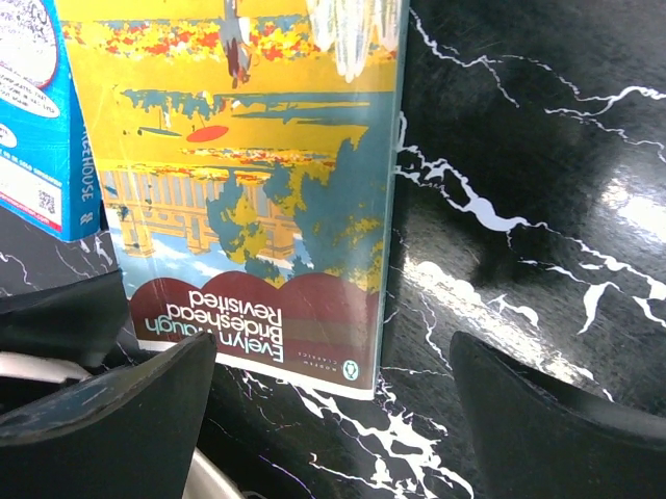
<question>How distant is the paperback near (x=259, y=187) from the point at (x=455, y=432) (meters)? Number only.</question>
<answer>0.156</answer>
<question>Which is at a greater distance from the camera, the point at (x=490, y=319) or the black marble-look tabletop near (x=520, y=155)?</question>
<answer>point at (x=490, y=319)</answer>
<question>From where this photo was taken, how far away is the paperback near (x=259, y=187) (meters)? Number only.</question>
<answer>0.161</answer>
